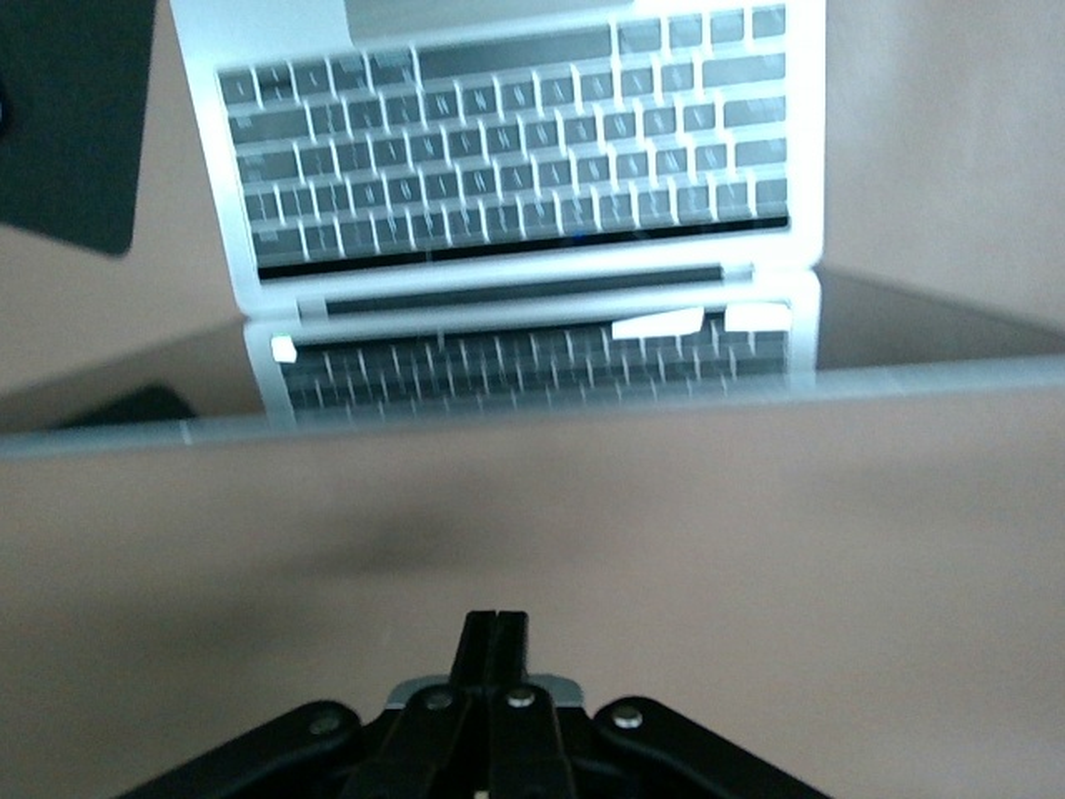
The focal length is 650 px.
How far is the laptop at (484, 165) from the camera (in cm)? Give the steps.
True size ≈ 30.2 cm
Edge pixels: (208, 165), (822, 165)
Apparent size = 822 - 208 = 614 px
Distance from the camera = focal length * true size / apparent size = 650 * 30.2 / 614 = 32.0 cm
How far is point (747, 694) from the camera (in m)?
0.385
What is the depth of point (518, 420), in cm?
35.1
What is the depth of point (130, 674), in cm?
41.5
